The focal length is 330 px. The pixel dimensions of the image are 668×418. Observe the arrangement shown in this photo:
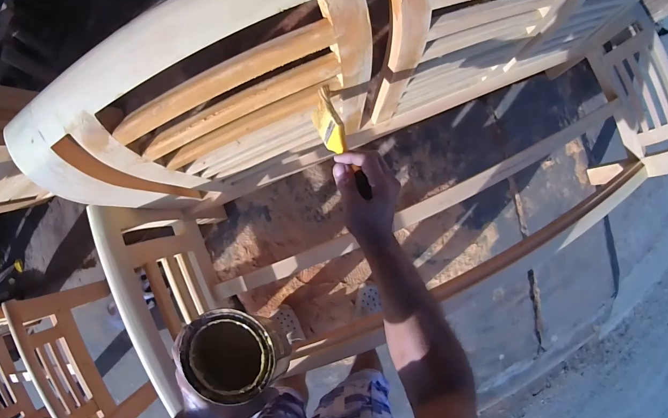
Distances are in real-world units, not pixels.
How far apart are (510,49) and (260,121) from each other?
0.631 m

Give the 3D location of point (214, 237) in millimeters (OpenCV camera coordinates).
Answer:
(-471, 115, 1252)

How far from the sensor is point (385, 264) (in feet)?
1.385

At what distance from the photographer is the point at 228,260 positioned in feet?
4.096

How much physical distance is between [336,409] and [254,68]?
0.728 metres

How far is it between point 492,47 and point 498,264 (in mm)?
583

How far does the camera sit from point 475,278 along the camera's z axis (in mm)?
874

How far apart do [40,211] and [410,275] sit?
80.89 inches

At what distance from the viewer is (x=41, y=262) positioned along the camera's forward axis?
4.322 ft

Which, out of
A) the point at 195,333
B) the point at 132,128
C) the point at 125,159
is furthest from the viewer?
the point at 125,159

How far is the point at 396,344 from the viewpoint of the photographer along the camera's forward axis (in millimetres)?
412

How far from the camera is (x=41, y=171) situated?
0.340 meters

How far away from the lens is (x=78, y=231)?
1.340 m

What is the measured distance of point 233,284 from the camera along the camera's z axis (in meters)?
0.845

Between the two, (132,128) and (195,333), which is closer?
(195,333)

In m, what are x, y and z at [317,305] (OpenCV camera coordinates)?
(-0.057, 0.378, 1.258)

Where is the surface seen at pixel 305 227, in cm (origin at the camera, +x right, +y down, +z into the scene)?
(-11.1, 7.0, 128.9)

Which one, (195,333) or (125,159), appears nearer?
(195,333)

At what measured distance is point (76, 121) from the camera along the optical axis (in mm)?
315

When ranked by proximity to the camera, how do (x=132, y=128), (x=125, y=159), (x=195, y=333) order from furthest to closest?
(x=125, y=159), (x=132, y=128), (x=195, y=333)

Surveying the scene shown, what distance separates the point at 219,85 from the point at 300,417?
78.2cm

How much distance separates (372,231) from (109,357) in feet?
5.180

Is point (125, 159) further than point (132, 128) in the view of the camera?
Yes
